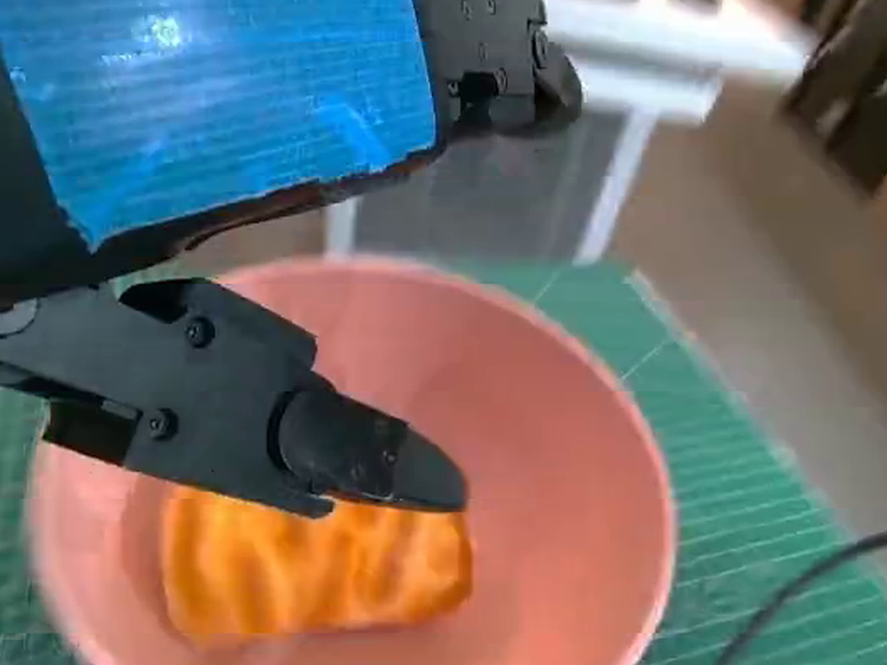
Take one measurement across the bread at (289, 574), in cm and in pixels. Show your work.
Actual size ≈ 10.1 cm
Edges: (161, 564), (470, 590)
Size in pixels = √((470 − 161)² + (590 − 564)²) = 310 px
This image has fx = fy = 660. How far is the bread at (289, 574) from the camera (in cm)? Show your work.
Distance = focal length × actual size / size in pixels = 660 × 10.1 / 310 = 21.5 cm
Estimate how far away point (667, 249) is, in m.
2.11
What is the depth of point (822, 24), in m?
2.73
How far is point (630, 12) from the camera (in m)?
0.89
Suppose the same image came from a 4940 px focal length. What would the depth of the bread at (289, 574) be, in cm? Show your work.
Distance = focal length × actual size / size in pixels = 4940 × 10.1 / 310 = 160.9 cm
